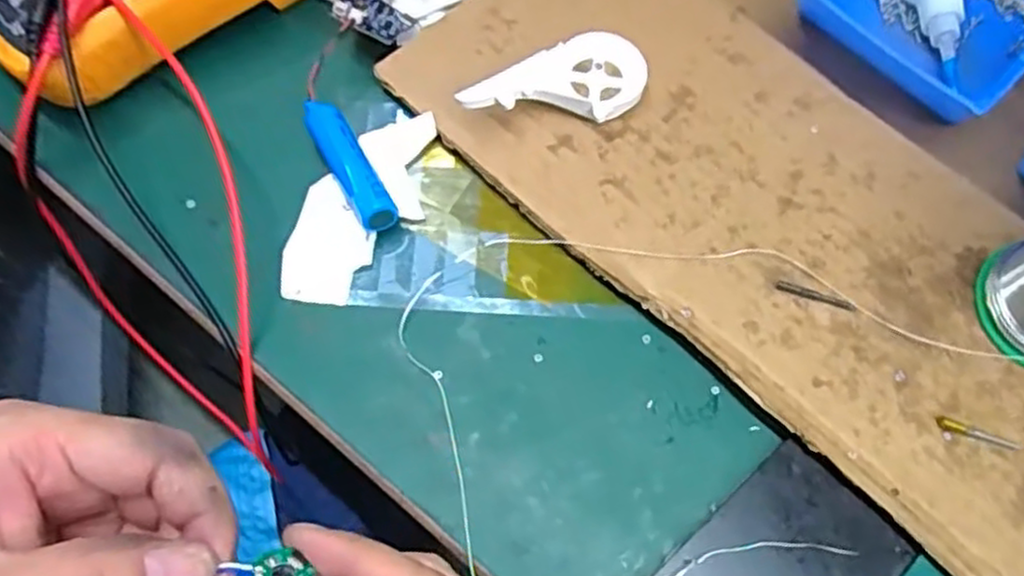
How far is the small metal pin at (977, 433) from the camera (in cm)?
33.1
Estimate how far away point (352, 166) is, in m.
0.34
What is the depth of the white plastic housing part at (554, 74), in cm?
35.8
